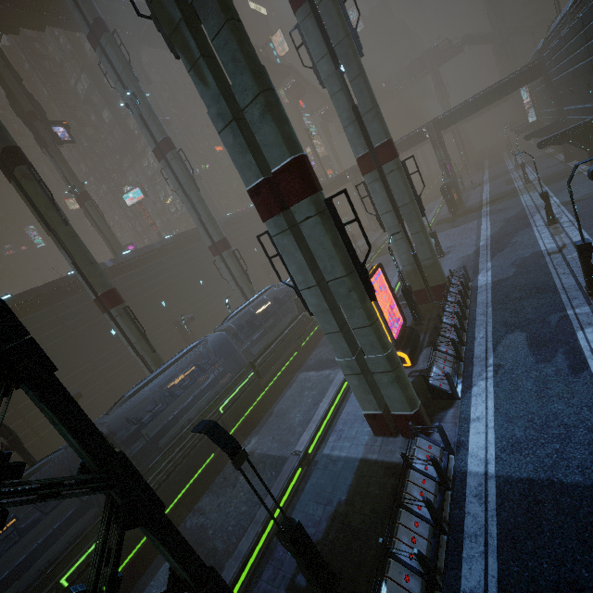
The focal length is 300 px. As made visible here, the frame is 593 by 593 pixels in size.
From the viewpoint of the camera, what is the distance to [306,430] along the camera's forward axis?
14.5m

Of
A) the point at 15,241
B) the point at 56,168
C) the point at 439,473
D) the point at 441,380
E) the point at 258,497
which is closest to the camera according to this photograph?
the point at 258,497

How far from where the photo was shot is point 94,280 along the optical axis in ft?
58.6

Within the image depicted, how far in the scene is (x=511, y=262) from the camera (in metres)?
19.1

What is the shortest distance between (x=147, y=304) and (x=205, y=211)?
14139 millimetres

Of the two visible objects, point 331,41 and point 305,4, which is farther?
point 331,41

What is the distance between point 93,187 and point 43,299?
1942 inches

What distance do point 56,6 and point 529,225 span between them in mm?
52713

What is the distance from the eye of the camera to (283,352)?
21.7 m

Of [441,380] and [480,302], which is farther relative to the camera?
[480,302]

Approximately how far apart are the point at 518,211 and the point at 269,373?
88.0 feet

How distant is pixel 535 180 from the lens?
34.5 metres

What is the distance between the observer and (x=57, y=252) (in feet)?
250

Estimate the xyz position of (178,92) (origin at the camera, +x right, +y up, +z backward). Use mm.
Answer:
(-22885, 39578, -57438)

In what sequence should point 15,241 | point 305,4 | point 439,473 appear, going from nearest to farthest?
point 439,473 < point 305,4 < point 15,241

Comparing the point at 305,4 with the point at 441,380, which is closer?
the point at 441,380

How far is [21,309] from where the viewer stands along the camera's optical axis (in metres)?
25.1

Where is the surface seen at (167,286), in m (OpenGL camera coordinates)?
(-15.23, 1.15, -34.94)

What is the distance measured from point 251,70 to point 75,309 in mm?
28744

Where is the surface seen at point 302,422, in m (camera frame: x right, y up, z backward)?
(0.33, -6.95, -16.41)

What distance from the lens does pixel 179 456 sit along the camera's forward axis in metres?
14.5

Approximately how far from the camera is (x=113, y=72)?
23.3m

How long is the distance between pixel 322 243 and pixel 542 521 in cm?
870
